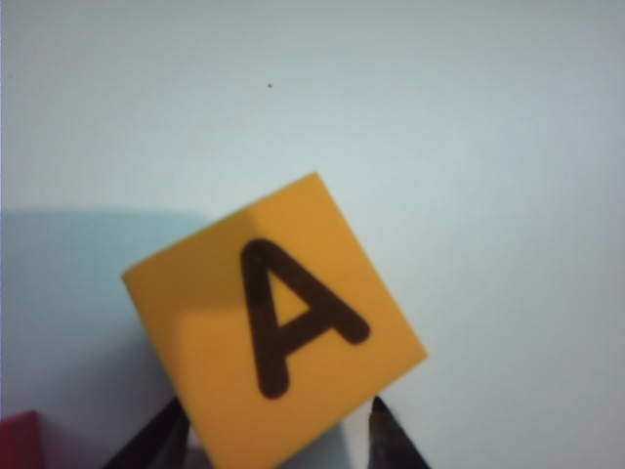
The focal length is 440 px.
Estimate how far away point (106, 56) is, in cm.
15.4
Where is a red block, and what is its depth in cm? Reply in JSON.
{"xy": [20, 442], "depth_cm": 11.2}
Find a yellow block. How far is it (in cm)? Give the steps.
Pixel: (271, 319)
Opposite edges: (216, 223), (330, 427)
Size in the image = sqrt((330 - 216)^2 + (427 - 223)^2) = 234 px
Real size ≈ 4.4 cm
Distance = focal length * real size / size in the image = 440 * 4.4 / 234 = 8.3 cm
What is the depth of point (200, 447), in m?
0.128
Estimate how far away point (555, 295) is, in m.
0.164
